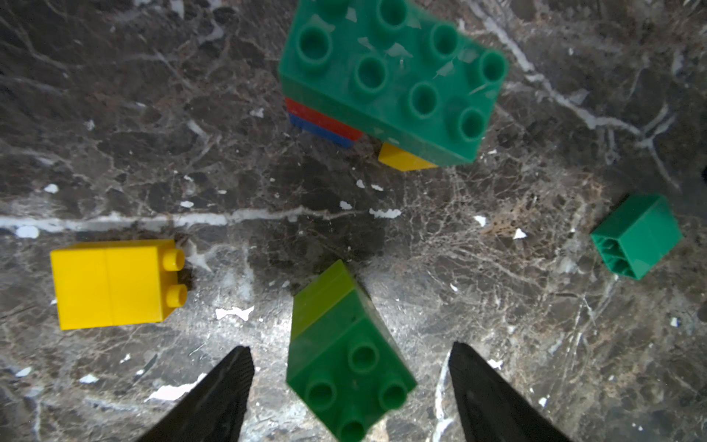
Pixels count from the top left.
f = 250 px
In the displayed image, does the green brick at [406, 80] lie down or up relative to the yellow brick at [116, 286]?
Up
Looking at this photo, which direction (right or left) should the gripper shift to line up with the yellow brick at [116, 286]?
Left
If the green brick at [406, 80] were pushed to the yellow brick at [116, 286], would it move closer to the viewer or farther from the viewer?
Farther
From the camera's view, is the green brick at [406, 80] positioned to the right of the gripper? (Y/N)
Y
